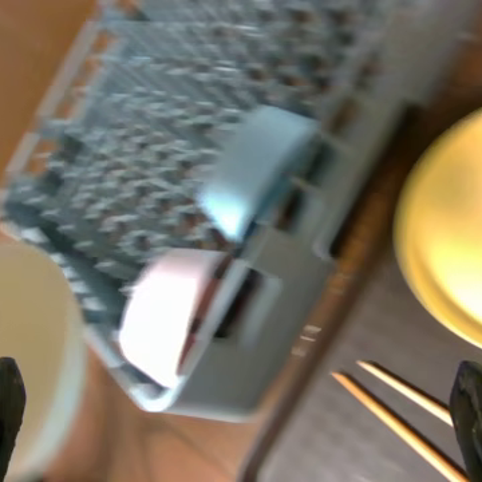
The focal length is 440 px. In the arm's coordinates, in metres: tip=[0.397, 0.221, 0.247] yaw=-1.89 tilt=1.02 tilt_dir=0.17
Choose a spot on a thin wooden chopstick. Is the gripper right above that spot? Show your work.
Thin wooden chopstick: pixel (421, 447)
Spot straight below the gripper: (474, 421)
Error right in the picture ~ -0.035 m
Error up in the picture ~ -0.016 m
Picture right, in the arm's axes = (cos(yaw), sin(yaw)) = (cos(-1.89), sin(-1.89)) = (-0.314, -0.949)
Picture up, in the arm's axes = (-sin(yaw), cos(yaw)) = (0.949, -0.314)
Move = error right * picture right + error up * picture up = -0.035 * (-0.314, -0.949) + (-0.016) * (0.949, -0.314) = (-0.004, 0.038) m
Target = tip + move = (0.397, 0.221) + (-0.004, 0.038) = (0.393, 0.259) m
Length of the move = sqrt((-0.004)**2 + 0.038**2) = 0.038 m
Lined up (within 0.02 m)? 0.038 >= 0.02, so no
